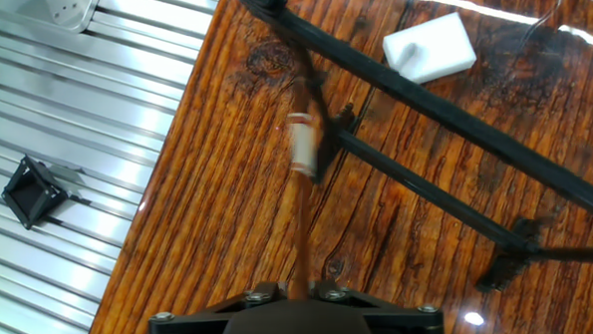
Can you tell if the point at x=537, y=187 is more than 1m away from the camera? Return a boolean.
false
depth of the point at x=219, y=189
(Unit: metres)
0.624m
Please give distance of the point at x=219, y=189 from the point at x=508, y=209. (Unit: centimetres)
37.9cm
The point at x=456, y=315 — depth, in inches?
21.9in
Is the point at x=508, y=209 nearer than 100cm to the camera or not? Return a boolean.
true
